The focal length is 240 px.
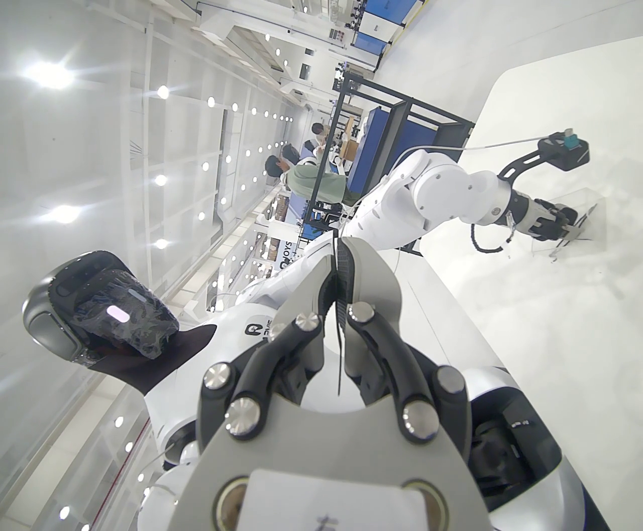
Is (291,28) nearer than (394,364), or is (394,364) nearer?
(394,364)

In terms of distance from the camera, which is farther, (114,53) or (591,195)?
(114,53)

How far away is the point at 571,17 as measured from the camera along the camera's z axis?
115.1 cm

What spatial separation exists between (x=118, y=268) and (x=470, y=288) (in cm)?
76.3

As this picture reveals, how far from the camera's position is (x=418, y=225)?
0.41 metres

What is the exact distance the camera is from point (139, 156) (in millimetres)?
3656

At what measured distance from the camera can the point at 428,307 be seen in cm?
180.6

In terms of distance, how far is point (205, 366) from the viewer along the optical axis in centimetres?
41.0

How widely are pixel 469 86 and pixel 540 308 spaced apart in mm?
2404

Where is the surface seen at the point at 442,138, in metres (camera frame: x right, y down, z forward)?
(0.713, -0.745, 1.515)

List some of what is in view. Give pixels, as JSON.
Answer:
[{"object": "clear box", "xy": [588, 200]}]

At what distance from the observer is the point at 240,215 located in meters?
6.65

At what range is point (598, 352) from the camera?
0.31 metres

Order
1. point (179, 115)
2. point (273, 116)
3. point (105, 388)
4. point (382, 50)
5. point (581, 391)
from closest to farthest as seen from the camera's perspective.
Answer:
point (581, 391) < point (105, 388) < point (179, 115) < point (382, 50) < point (273, 116)

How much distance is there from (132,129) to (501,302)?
4.91 meters

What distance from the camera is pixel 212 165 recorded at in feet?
18.22

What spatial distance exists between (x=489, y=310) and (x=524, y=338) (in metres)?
0.10

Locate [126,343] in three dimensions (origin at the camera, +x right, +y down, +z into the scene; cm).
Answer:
(-34.8, 14.8, 38.3)
